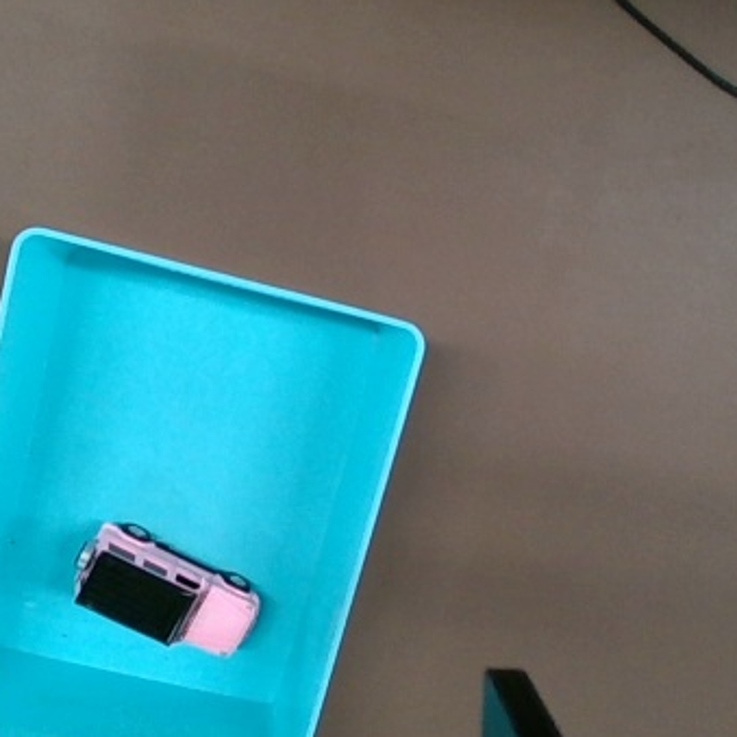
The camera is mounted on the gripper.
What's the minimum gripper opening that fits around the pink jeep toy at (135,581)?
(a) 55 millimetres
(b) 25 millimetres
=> a
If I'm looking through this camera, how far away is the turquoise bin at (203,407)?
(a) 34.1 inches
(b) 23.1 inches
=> b
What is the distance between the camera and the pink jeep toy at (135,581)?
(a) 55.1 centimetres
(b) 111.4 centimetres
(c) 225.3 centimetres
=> a
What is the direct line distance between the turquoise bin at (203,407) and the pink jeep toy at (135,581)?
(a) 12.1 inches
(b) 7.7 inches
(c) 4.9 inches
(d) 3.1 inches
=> c
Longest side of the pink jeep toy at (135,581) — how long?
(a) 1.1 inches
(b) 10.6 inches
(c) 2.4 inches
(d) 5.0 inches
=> d
